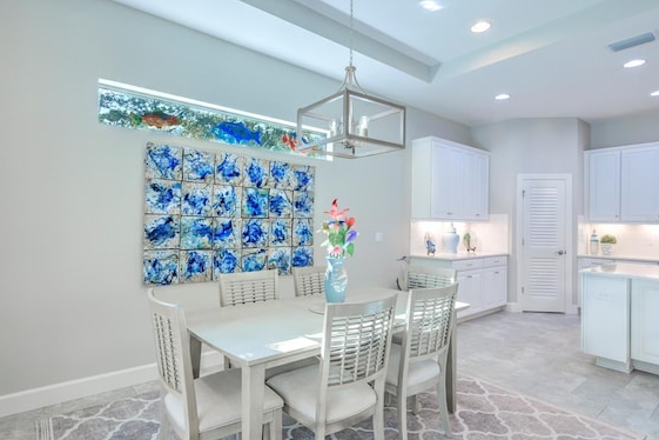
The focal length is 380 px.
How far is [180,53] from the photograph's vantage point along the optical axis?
3250 millimetres

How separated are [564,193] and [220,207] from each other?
526 cm

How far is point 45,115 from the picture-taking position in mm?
2629

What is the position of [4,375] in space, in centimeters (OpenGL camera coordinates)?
(-223, -106, -249)

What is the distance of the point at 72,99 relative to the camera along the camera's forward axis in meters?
2.74

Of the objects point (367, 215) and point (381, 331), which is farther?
point (367, 215)

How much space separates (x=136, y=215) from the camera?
9.94ft

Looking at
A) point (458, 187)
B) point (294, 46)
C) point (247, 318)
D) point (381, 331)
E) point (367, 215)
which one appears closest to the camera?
point (381, 331)

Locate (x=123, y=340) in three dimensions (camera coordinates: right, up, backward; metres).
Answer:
(-1.67, -0.98, -3.00)

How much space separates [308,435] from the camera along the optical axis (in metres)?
2.37

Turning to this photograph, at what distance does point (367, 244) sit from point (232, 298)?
241cm

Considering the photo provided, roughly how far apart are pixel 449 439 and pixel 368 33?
11.4 ft

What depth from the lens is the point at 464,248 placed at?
6331 millimetres

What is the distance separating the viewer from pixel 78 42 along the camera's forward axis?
2.76 meters

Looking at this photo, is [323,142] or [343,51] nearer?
[323,142]

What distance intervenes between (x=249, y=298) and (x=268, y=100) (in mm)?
2080

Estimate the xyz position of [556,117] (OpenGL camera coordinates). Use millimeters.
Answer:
(3462, 1576, -5990)

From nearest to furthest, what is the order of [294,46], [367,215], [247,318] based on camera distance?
[247,318], [294,46], [367,215]

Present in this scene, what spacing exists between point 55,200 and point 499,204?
234 inches

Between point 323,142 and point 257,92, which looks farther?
point 257,92

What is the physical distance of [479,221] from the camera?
6268mm

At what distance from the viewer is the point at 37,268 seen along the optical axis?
2.60 m

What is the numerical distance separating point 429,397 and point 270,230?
6.70 ft
